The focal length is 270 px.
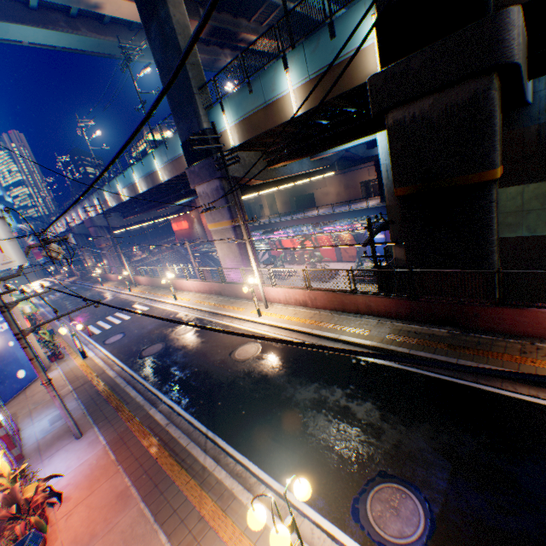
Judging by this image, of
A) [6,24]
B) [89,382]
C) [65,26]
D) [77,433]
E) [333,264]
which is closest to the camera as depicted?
[77,433]

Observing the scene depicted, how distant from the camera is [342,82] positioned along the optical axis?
1141 centimetres

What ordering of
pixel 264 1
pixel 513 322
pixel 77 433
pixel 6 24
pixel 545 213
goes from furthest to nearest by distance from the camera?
pixel 264 1 → pixel 6 24 → pixel 545 213 → pixel 77 433 → pixel 513 322

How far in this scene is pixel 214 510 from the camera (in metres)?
6.09

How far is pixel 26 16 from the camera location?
70.4 ft

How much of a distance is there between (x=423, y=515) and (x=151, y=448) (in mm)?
7243

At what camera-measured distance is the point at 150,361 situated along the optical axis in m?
13.9

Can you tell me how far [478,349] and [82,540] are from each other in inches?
460

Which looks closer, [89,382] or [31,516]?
[31,516]

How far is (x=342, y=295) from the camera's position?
12.7 metres

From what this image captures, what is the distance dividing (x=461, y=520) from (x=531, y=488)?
5.05ft

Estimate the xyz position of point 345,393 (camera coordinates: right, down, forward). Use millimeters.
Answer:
(2294, 3797, 8586)

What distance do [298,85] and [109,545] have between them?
55.2 ft

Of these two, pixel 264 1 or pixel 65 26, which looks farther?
pixel 264 1

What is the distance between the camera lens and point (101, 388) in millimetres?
12211

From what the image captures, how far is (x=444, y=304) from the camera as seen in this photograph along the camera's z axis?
9.83 m

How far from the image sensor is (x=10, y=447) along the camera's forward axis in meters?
9.01

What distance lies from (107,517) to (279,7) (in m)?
42.5

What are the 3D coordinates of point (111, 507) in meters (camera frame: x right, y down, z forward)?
(-4.03, 5.84, 6.81)

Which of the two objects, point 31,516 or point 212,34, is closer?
point 31,516

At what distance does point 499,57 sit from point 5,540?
17840 mm

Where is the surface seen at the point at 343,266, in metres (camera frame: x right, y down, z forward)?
(9.75, -0.89, 37.81)

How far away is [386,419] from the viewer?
7.38 m
